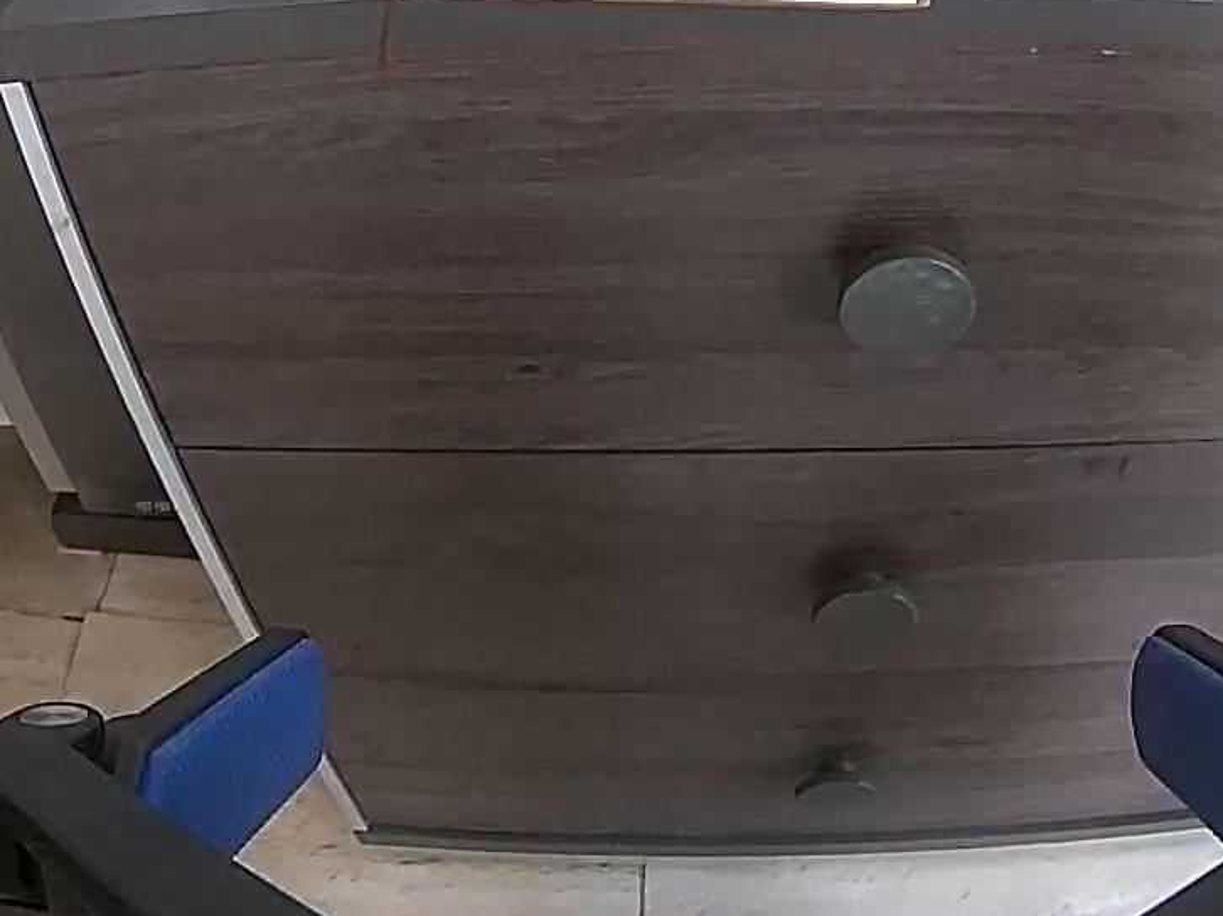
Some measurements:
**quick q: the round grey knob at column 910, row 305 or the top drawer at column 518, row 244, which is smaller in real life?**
the round grey knob

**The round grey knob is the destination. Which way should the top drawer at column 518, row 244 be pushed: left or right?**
right

